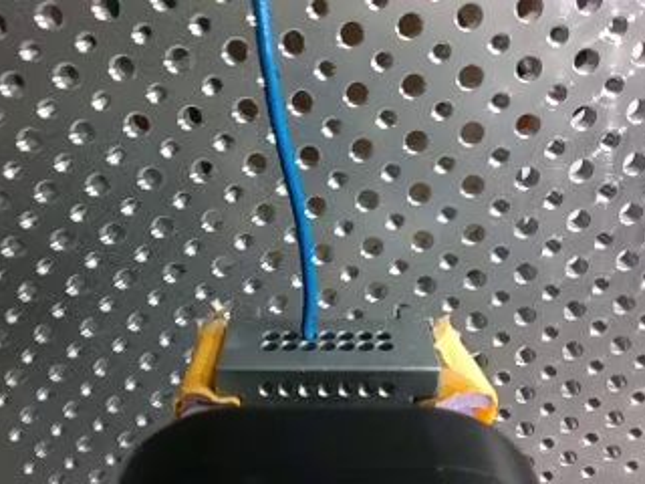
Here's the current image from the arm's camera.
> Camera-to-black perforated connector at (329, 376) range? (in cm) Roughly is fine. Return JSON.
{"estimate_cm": 11}
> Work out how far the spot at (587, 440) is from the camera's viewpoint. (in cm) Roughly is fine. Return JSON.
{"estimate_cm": 28}
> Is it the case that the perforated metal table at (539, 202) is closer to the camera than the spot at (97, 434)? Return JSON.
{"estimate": true}
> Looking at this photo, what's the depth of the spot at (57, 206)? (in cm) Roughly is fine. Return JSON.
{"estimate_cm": 23}
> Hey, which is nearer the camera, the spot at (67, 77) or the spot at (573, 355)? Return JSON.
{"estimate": "spot at (67, 77)"}
